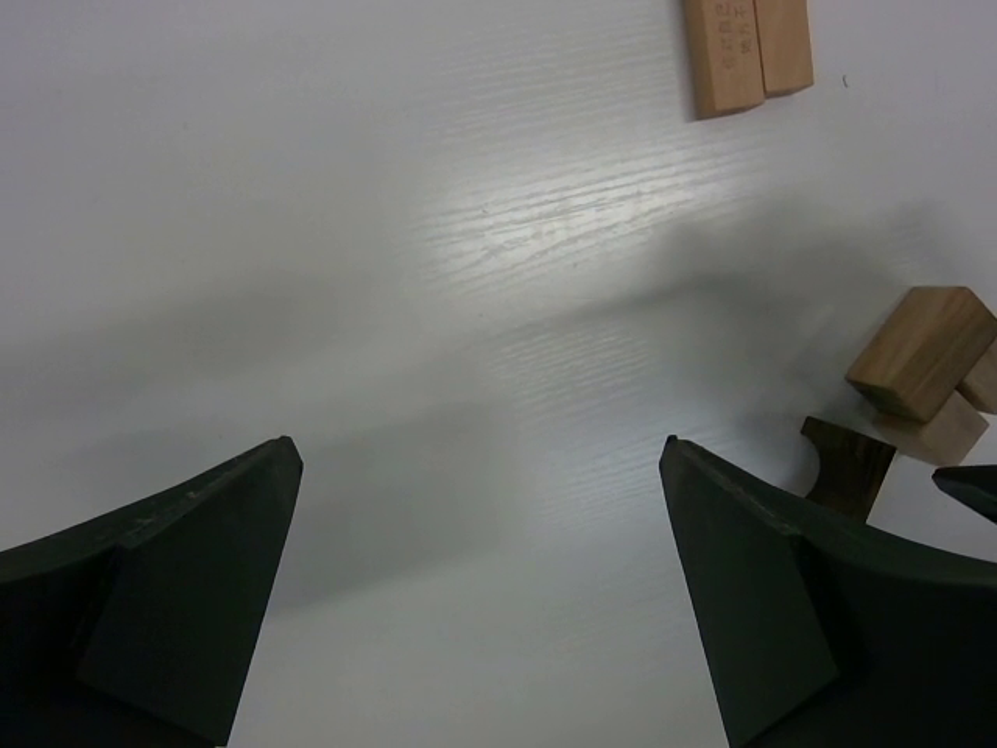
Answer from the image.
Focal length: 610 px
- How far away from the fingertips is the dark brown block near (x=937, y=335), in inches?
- 10 inches
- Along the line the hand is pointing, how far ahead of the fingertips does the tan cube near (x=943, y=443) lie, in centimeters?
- 8 centimeters
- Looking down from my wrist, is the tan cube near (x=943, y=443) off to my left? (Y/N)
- N
